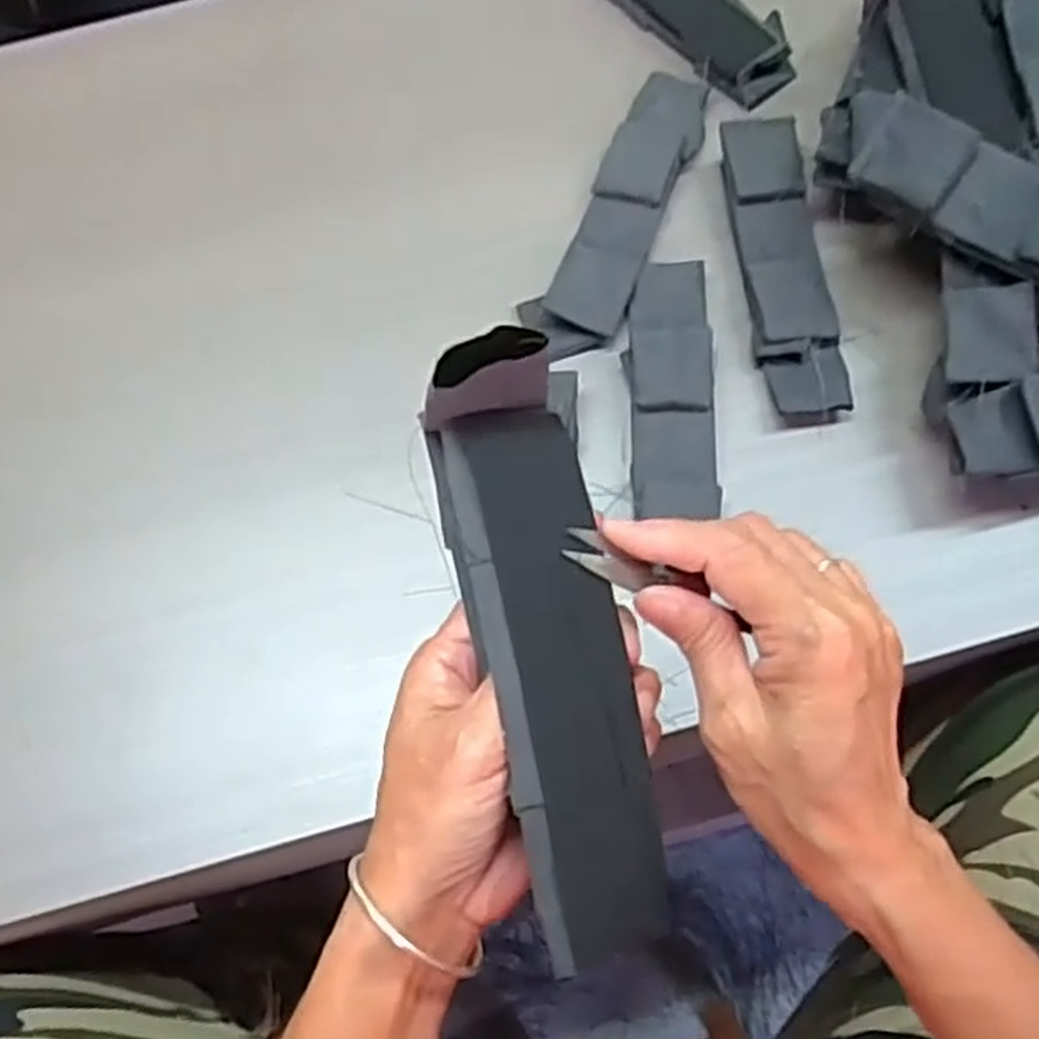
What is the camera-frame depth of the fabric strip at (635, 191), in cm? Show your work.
Edge pixels: (684, 80), (572, 332)
True span parallel to the image plane ≈ 16.8 cm
Span in pixels = √((684 − 572)² + (332 − 80)²) = 276 px
Focal length ≈ 950 px
Distance from the camera = focal length × true span / span in pixels = 950 × 16.8 / 276 = 57.8 cm
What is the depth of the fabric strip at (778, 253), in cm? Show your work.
Edge pixels: (756, 117), (811, 425)
True span parallel to the image plane ≈ 18.3 cm
Span in pixels = √((811 − 756)² + (425 − 117)²) = 313 px
Distance from the camera = focal length × true span / span in pixels = 950 × 18.3 / 313 = 55.5 cm
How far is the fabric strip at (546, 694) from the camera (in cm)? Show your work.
Edge pixels: (473, 338), (624, 956)
True span parallel to the image plane ≈ 20.7 cm
Span in pixels = √((624 − 473)² + (956 − 338)²) = 636 px
Distance from the camera = focal length × true span / span in pixels = 950 × 20.7 / 636 = 30.9 cm
